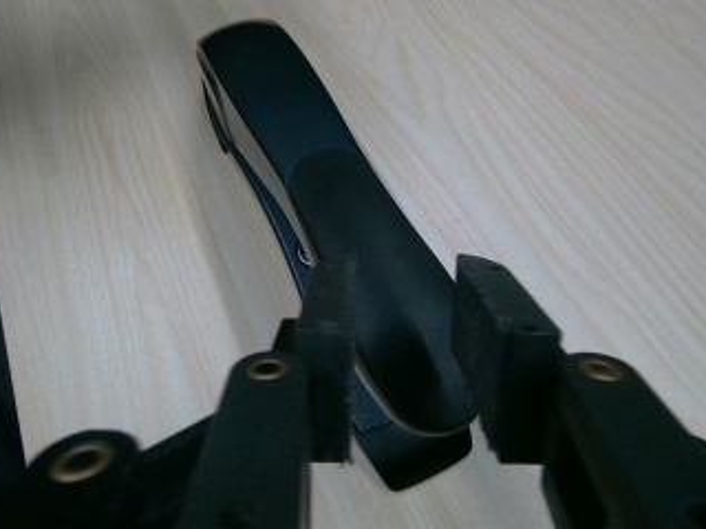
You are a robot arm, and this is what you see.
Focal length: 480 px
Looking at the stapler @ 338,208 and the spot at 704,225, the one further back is the spot at 704,225.
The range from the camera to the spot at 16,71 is 299 millimetres.
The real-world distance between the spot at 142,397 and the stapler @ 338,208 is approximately 133 millimetres.
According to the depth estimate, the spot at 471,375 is 89 millimetres from the camera.
